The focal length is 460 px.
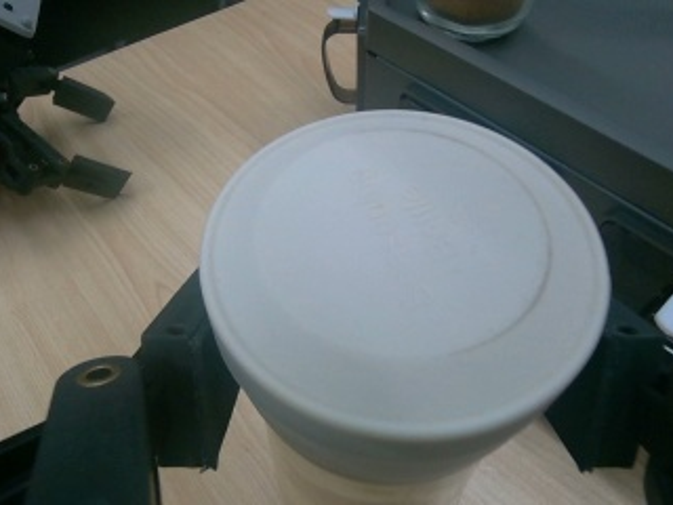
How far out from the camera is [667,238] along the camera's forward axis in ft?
0.473

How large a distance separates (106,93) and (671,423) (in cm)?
39.4

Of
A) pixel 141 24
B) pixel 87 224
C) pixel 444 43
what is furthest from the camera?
pixel 141 24

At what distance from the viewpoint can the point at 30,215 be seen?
0.303m

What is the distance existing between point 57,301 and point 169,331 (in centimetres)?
23.2

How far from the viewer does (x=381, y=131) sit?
0.276ft

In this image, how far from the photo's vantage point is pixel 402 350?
59 mm

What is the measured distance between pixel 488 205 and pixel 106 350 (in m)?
0.230

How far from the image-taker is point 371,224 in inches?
2.82

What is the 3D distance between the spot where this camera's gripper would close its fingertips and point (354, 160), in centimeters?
4.0

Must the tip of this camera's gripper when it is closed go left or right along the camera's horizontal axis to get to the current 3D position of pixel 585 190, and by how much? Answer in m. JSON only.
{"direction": "right", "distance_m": 0.077}

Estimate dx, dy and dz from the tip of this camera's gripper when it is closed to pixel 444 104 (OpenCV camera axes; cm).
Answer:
(3.5, -6.7, 7.5)

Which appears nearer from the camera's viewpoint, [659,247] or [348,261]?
[348,261]

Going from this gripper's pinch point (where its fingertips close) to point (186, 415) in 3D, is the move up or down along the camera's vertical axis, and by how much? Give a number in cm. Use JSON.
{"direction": "down", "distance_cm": 2.0}

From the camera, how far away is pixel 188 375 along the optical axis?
0.071m

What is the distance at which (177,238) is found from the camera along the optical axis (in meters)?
0.287

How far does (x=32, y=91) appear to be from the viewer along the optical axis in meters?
0.315

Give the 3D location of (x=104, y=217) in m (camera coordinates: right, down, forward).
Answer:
(-0.152, -0.023, 0.299)

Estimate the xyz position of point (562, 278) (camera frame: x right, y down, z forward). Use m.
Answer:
(0.033, 0.004, 0.066)

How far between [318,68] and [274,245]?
364 mm

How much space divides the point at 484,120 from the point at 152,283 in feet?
0.657

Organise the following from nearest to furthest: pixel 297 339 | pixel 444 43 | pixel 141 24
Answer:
pixel 297 339 < pixel 444 43 < pixel 141 24

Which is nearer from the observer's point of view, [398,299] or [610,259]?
[398,299]

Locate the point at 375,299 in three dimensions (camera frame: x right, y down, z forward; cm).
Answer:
(0.5, 0.7, 6.4)

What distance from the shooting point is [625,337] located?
0.224ft

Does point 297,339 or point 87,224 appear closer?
point 297,339

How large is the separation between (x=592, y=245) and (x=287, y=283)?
4.6 centimetres
